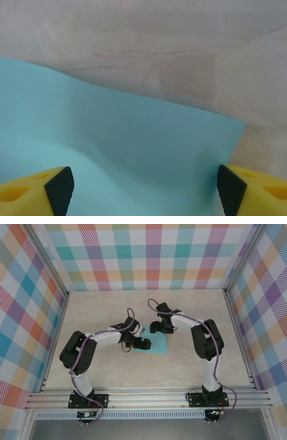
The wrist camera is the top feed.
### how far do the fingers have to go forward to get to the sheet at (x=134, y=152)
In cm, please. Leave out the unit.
1.3

